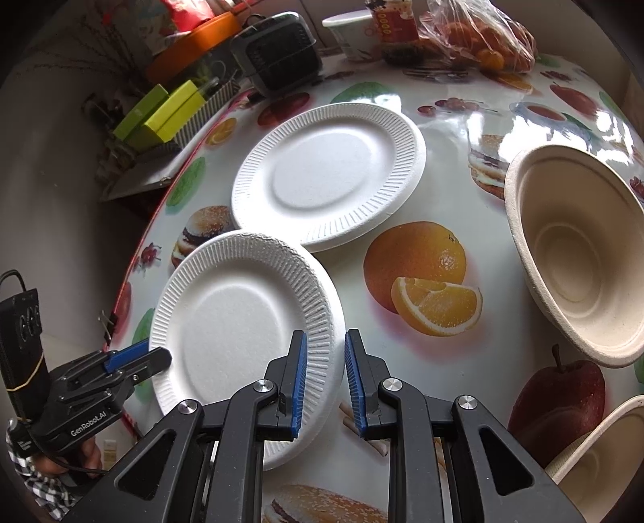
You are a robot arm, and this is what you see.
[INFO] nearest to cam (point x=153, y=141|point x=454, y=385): point x=454, y=385
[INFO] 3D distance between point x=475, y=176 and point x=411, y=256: 8.7 centimeters
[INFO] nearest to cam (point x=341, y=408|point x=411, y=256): point x=341, y=408
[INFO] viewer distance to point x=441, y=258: 14.0 centimeters
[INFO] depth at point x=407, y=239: 15.3 centimeters
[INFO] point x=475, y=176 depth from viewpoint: 15.0 centimeters
